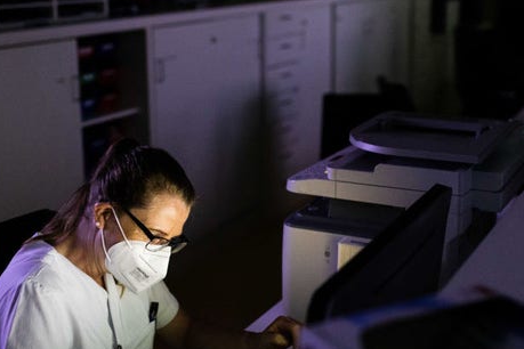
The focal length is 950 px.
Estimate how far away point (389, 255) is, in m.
1.273
